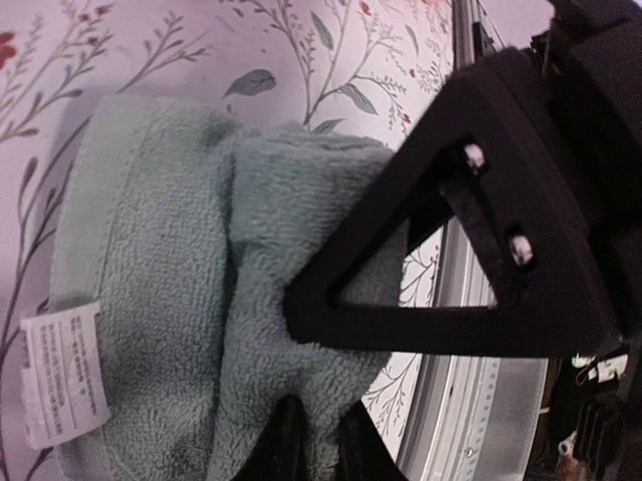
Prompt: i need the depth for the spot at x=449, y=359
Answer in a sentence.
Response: Seen from the camera, the spot at x=449, y=359 lies at a depth of 22.5 cm.

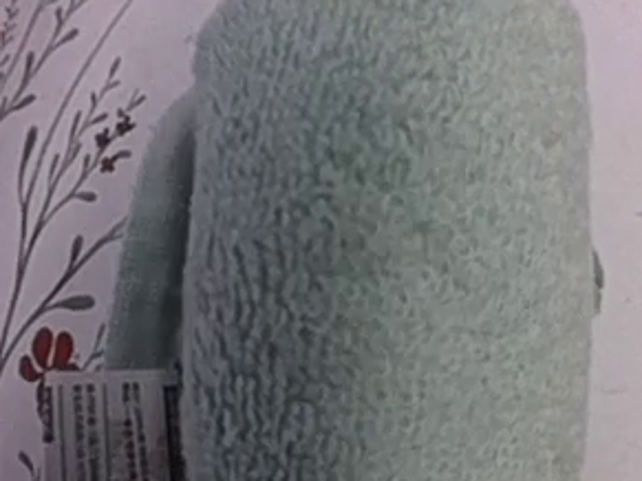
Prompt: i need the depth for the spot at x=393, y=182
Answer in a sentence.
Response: Seen from the camera, the spot at x=393, y=182 lies at a depth of 7.4 cm.

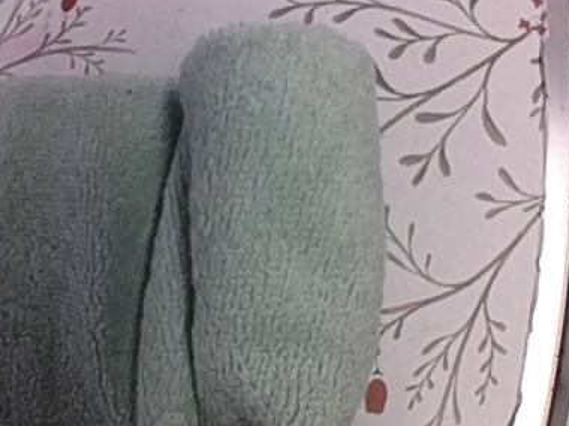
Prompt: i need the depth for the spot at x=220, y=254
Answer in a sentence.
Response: Seen from the camera, the spot at x=220, y=254 lies at a depth of 8.5 cm.

